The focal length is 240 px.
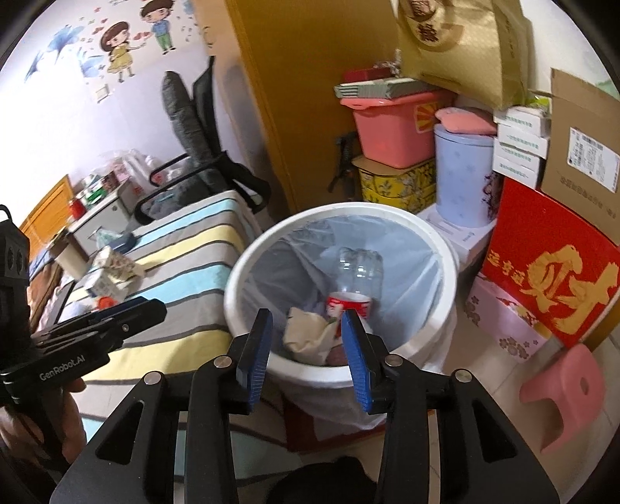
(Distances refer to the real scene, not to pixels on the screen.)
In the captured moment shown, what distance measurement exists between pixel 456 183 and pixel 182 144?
2.385 feet

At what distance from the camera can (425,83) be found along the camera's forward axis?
1.404 ft

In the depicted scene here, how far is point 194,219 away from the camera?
43.2 centimetres

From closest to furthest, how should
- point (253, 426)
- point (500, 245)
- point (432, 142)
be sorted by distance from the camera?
point (253, 426) → point (500, 245) → point (432, 142)

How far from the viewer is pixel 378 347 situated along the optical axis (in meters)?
0.09

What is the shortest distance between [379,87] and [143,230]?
0.65 meters

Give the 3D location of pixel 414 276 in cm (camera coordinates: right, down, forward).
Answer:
(13.4, 2.3, 26.4)

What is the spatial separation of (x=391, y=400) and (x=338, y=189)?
0.77 metres

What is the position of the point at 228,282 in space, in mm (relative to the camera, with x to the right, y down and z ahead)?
(-86, 29, 264)

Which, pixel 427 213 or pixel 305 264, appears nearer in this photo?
pixel 305 264

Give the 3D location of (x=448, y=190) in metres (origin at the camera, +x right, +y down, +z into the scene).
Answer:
(0.382, -0.175, 0.527)

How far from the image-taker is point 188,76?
919 millimetres

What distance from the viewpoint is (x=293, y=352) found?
0.735 feet

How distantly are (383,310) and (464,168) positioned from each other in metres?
0.41

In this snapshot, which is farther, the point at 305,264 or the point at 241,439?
the point at 305,264

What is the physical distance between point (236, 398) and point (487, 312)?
754 millimetres

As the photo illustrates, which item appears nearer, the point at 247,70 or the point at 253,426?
the point at 253,426

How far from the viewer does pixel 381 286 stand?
0.32 m

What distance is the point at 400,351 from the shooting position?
0.15 m

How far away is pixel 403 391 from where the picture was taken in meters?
0.06

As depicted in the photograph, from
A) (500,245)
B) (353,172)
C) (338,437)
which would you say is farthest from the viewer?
(353,172)

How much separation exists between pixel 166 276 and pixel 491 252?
2.393 ft

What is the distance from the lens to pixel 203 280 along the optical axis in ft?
0.93
